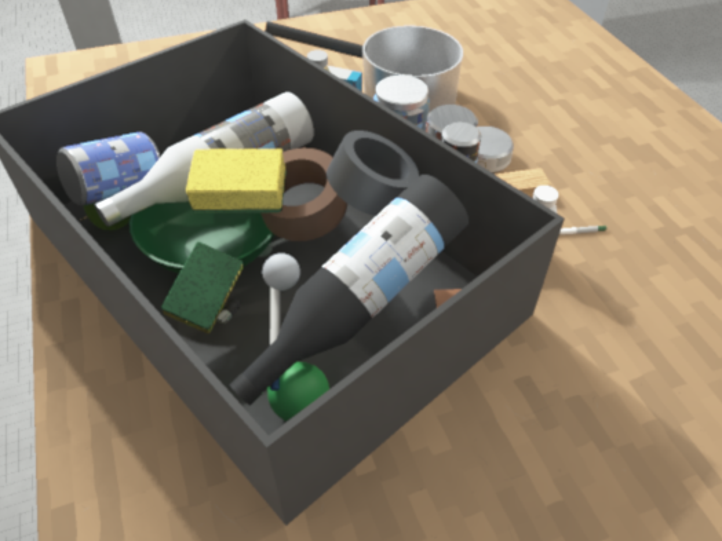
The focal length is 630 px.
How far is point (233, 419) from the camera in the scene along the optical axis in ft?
1.80

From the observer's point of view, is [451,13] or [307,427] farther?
[451,13]

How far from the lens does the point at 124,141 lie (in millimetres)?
831

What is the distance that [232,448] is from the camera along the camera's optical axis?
2.074ft

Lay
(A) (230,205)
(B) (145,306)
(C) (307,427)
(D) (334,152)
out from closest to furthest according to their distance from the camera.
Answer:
(C) (307,427) < (B) (145,306) < (A) (230,205) < (D) (334,152)

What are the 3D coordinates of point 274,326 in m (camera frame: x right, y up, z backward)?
(-0.093, -0.061, -0.684)

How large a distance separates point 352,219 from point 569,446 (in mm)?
435

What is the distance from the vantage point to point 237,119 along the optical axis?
85.3cm

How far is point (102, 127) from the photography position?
0.92m

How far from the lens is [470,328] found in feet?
2.21

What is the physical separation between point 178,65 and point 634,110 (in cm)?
78.2

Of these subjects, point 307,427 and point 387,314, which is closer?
point 307,427

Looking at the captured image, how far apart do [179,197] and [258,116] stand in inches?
6.01

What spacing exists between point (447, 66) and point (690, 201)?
47.8cm

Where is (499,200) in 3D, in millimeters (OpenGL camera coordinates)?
(163, 83, -738)

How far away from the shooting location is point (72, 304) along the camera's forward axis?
821mm

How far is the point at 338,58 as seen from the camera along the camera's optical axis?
4.056ft
